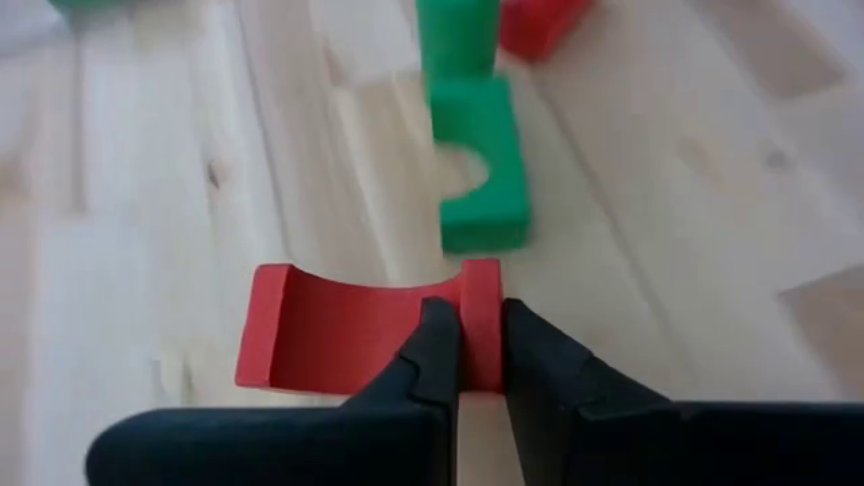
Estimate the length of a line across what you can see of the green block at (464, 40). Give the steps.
Physical size: about 2.7 cm
Edges: (420, 40), (496, 40)
Apparent size = 496 - 420 = 76 px
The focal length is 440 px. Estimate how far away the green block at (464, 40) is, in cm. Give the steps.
Distance = focal length * physical size / apparent size = 440 * 2.7 / 76 = 15.6 cm
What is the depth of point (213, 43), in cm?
21.3
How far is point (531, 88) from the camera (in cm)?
19.5
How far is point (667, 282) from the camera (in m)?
0.158
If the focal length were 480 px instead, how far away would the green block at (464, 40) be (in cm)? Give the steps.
Distance = focal length * physical size / apparent size = 480 * 2.7 / 76 = 17.1 cm
